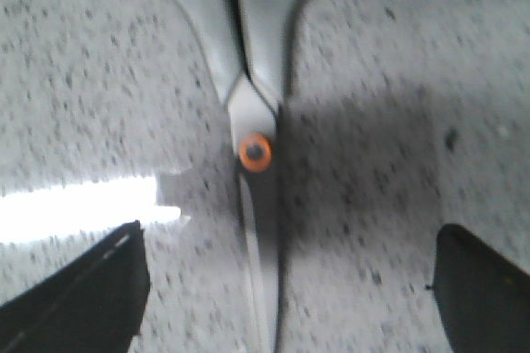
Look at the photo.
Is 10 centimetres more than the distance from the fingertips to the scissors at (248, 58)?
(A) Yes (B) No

(A) Yes

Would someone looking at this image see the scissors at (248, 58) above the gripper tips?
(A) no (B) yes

(B) yes

